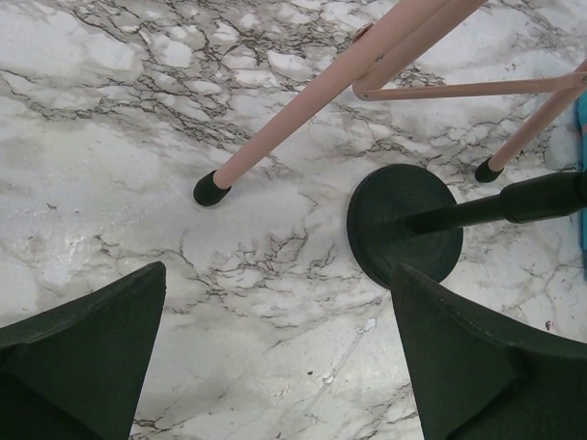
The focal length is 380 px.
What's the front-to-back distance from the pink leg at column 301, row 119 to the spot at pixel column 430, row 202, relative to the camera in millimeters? 124
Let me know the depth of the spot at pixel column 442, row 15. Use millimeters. 220
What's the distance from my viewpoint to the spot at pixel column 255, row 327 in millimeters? 271
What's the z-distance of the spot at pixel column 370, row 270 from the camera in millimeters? 303
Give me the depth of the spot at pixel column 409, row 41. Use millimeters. 245
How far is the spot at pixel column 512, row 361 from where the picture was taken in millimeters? 67
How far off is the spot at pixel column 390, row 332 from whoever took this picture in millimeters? 308
